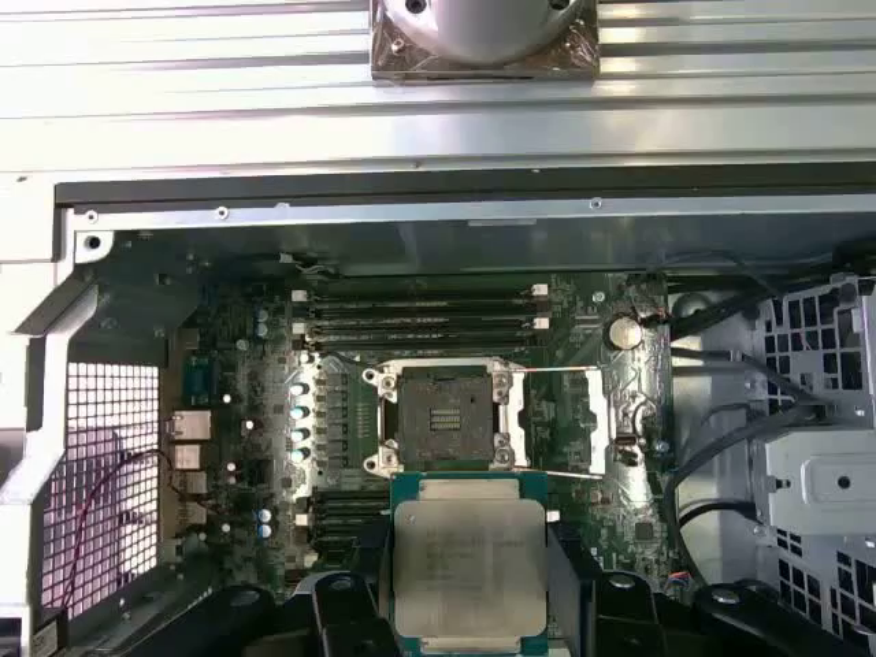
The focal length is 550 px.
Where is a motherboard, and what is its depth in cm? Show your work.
Location: (333, 383)
Endpoints: (176, 437), (667, 425)
Size in pixels = sqrt((667 - 176)^2 + (437 - 425)^2) = 491 px
Actual size: about 29.6 cm
Distance from the camera = focal length * actual size / size in pixels = 550 * 29.6 / 491 = 33.2 cm
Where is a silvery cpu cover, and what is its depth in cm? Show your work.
Location: (424, 40)
Endpoints: (372, 40), (597, 40)
Size in pixels = 597 - 372 = 225 px
Actual size: about 15.5 cm
Distance from the camera = focal length * actual size / size in pixels = 550 * 15.5 / 225 = 37.9 cm
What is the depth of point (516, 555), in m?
0.154
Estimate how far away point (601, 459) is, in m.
0.336
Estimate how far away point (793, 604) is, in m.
0.321
